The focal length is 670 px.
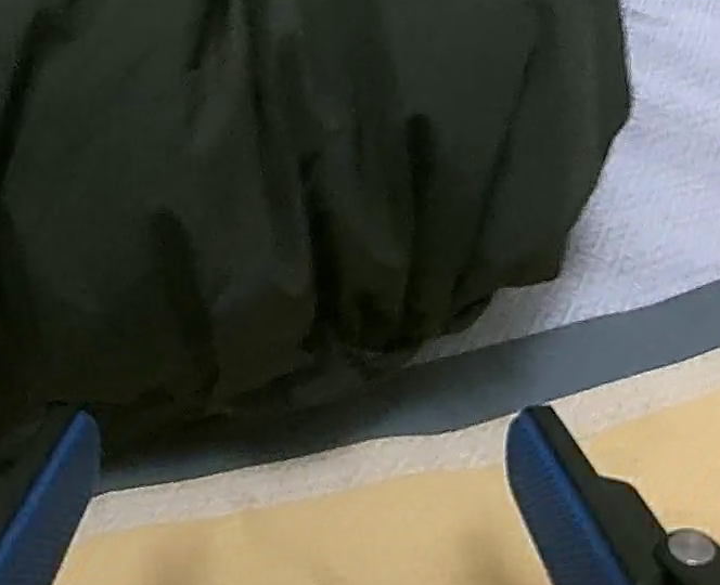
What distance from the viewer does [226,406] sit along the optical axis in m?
0.165

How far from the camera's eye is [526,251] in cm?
14.8

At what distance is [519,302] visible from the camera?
214 millimetres

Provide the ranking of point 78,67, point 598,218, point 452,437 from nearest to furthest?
point 78,67
point 452,437
point 598,218

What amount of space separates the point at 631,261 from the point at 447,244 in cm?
10.3

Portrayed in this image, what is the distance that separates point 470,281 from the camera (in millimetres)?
154

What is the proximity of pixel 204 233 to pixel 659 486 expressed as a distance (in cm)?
14.3

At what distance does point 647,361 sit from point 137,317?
151 mm

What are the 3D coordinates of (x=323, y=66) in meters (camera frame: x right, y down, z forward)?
(-0.007, -0.047, 0.135)

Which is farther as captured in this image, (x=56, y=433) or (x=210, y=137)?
(x=210, y=137)

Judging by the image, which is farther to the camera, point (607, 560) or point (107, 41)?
point (107, 41)

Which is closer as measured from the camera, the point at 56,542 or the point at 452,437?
the point at 56,542

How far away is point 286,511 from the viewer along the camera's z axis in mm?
184

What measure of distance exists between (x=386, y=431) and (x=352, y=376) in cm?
3.4

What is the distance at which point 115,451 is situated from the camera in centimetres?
19.9

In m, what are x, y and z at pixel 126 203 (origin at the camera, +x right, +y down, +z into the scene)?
(-0.048, -0.018, 0.131)

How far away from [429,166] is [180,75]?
0.055 meters

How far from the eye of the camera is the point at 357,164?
0.136 meters

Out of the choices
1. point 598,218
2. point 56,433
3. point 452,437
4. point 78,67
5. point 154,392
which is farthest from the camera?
point 598,218

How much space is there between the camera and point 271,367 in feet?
0.507

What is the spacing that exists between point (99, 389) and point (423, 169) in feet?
0.307

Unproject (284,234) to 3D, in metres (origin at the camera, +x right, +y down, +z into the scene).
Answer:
(-0.016, -0.012, 0.139)

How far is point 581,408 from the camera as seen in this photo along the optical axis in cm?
19.1
